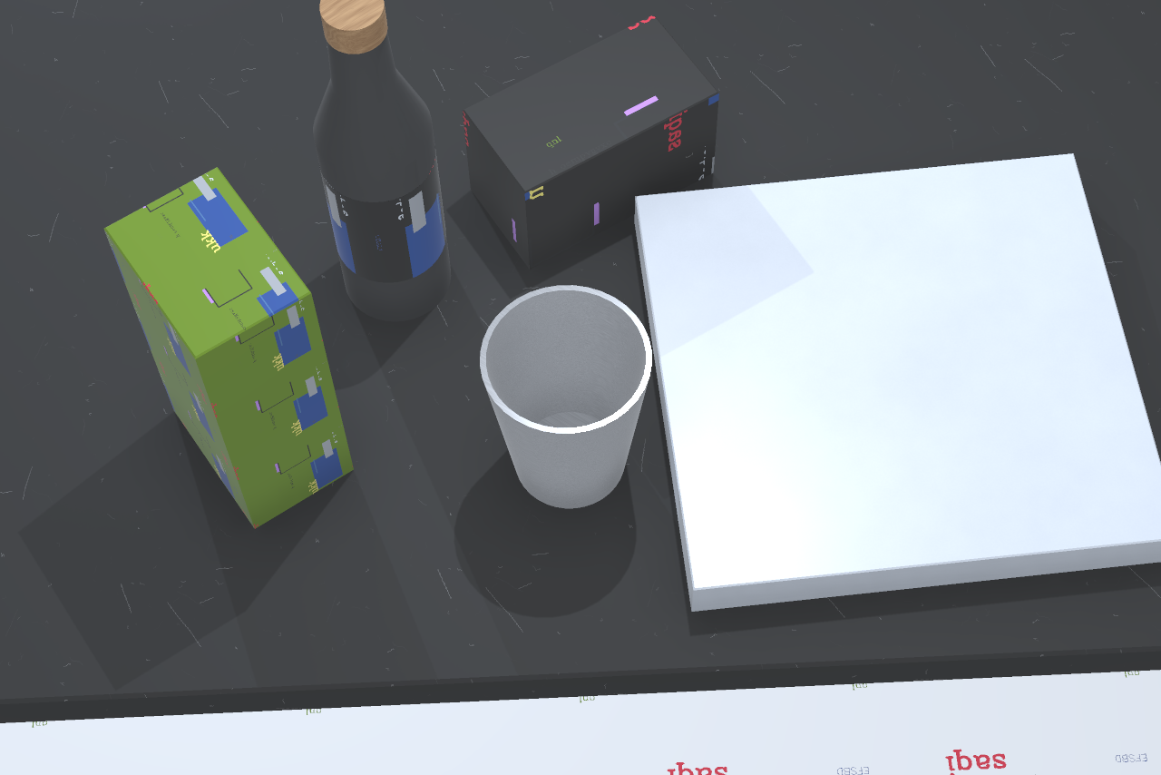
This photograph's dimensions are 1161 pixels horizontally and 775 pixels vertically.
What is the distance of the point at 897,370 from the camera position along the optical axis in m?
1.078

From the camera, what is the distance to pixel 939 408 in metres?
1.067

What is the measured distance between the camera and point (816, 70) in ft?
3.984

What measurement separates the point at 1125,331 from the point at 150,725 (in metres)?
1.093

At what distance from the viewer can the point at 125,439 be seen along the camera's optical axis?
1.097 metres

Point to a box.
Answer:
(894, 383)

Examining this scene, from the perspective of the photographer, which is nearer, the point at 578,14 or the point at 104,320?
the point at 104,320

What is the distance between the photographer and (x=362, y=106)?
3.232 ft

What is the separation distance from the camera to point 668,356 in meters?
1.085

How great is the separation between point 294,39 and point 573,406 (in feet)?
1.020

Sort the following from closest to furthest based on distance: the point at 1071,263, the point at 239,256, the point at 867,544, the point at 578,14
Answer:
the point at 239,256 < the point at 867,544 < the point at 1071,263 < the point at 578,14

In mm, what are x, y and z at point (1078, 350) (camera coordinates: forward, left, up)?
(1083, -265, 20)

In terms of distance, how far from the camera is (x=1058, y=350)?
1.083 m

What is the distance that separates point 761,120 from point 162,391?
0.380 m

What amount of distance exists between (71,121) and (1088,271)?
1.944ft

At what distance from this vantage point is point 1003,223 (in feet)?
3.687

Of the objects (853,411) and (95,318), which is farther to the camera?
(95,318)

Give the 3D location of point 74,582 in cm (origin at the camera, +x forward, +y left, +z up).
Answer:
(105.5, 26.2, -10.1)
